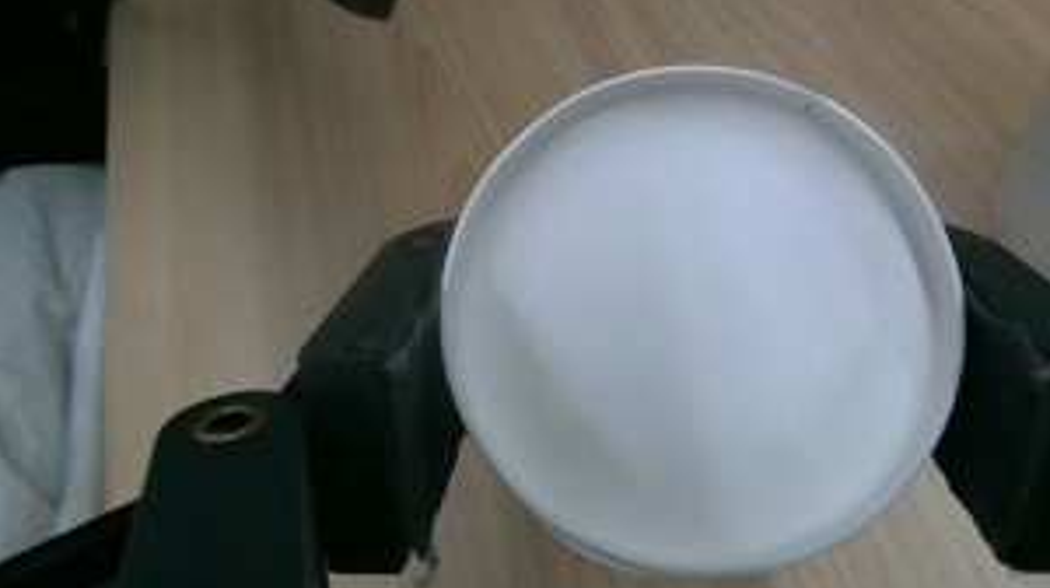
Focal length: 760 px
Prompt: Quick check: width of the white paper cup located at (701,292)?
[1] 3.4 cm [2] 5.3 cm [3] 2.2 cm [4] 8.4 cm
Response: [2] 5.3 cm

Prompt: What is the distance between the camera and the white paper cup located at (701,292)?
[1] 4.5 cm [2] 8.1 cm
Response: [2] 8.1 cm

